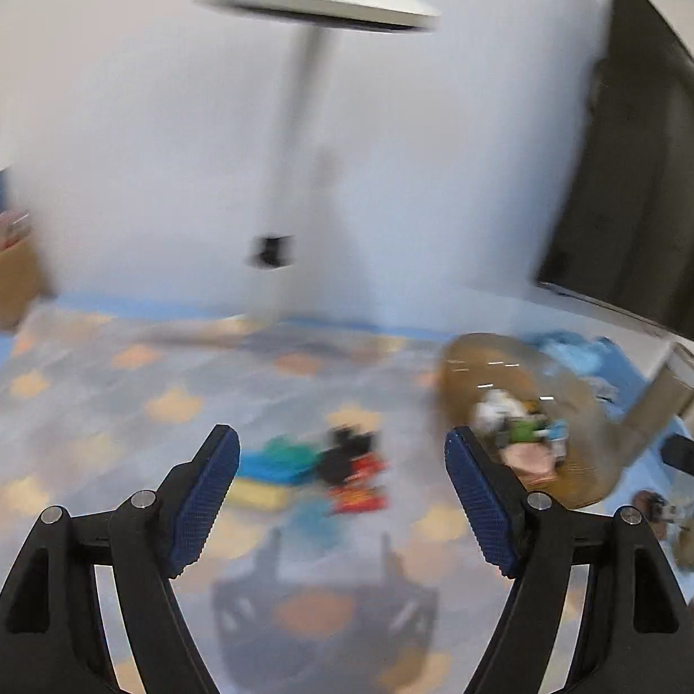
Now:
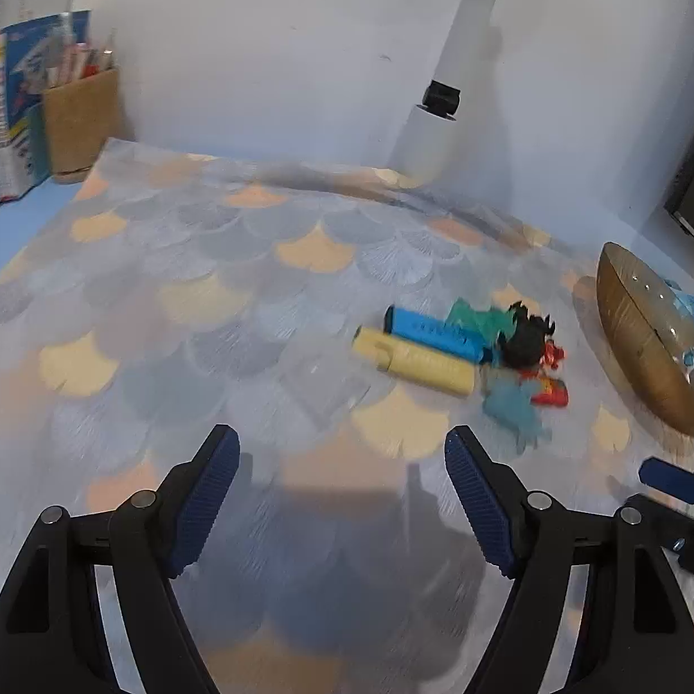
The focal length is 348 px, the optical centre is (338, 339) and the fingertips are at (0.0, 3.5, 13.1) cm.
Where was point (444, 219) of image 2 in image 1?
[287, 354]
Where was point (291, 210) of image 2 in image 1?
[163, 367]
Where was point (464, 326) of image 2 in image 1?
[278, 459]
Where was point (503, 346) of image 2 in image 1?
[318, 468]
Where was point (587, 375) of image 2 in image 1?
[421, 474]
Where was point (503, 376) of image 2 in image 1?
[316, 493]
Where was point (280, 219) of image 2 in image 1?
[154, 376]
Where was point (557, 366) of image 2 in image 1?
[376, 476]
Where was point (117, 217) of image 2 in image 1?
[42, 376]
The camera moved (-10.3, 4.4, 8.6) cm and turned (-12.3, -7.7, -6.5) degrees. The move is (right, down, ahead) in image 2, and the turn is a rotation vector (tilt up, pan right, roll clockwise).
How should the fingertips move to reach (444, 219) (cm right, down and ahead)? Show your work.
In image 1: (287, 354)
Lens distortion: too large to triangulate
Depth by eye ~ 31.0 cm
Right of the camera ~ 10.2 cm
Down from the camera ~ -11.6 cm
From the fingertips = (right, down, depth) - fingertips = (10.2, -11.6, 31.0) - (0.0, 3.5, 13.1) = (10.2, -15.1, 17.9) cm
Between the fingers? no
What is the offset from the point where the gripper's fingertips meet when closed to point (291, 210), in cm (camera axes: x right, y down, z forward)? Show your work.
In image 1: (163, 367)
Lens distortion: too large to triangulate
Depth by eye ~ 27.6 cm
Right of the camera ~ -3.9 cm
Down from the camera ~ -10.9 cm
From the fingertips = (right, down, depth) - fingertips = (-3.9, -10.9, 27.6) - (0.0, 3.5, 13.1) = (-3.9, -14.4, 14.5) cm
Between the fingers? no
